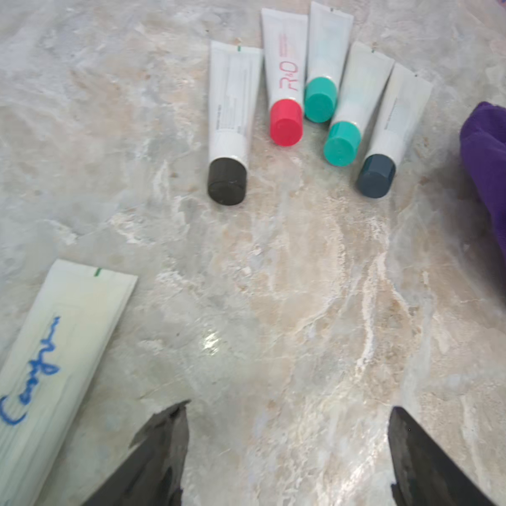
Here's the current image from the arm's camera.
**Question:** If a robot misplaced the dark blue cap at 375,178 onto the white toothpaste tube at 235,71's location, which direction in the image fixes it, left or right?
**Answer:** right

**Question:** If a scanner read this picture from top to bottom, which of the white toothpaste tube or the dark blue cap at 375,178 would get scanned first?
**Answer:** the white toothpaste tube

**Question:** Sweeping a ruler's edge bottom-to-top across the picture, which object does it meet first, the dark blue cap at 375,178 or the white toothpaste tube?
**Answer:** the dark blue cap

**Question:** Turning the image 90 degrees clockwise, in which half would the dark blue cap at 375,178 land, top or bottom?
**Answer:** bottom

